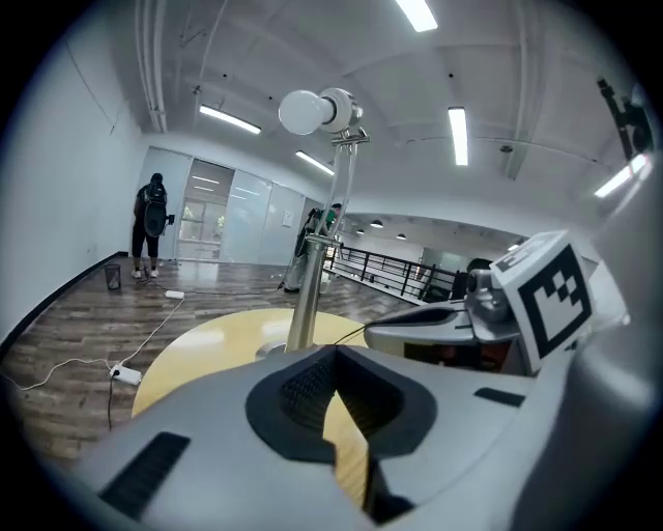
- estimated depth of the spot at (307, 148): 3.92 m
- range the spot at (307, 148) to the stem seen at (306, 286): 5.14 m
- the stem seen at (306, 286) depth value: 0.22 m
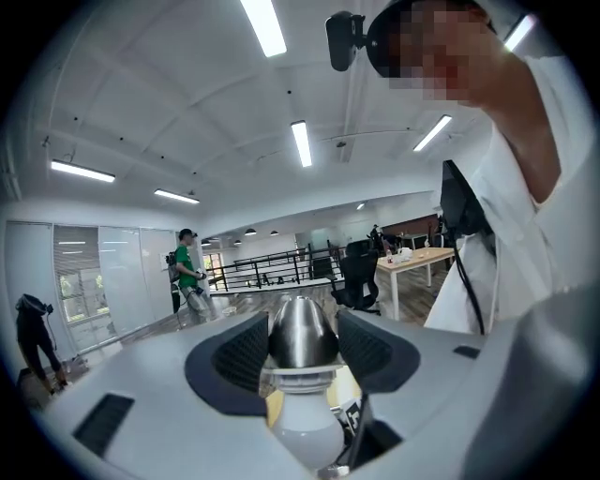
- estimated depth of the spot at (252, 230): 5.11 m
- range the spot at (347, 293) to the spot at (220, 127): 3.73 m
- the spot at (332, 307) depth value: 2.47 m
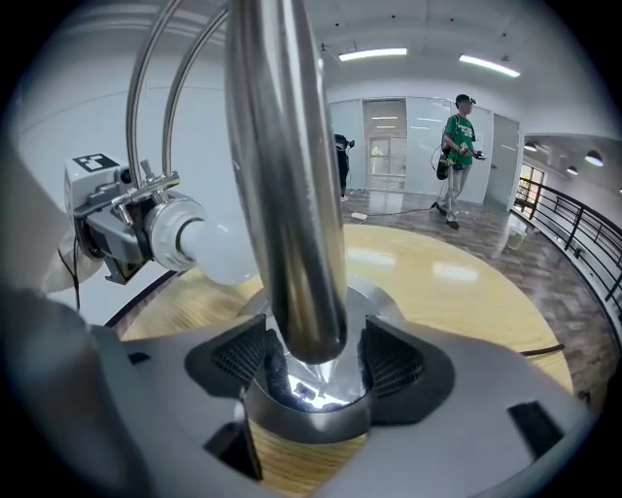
- estimated depth of the spot at (411, 223): 1.85 m
- range the spot at (354, 217) to the spot at (403, 213): 0.87 m
- the spot at (403, 213) depth value: 2.17 m
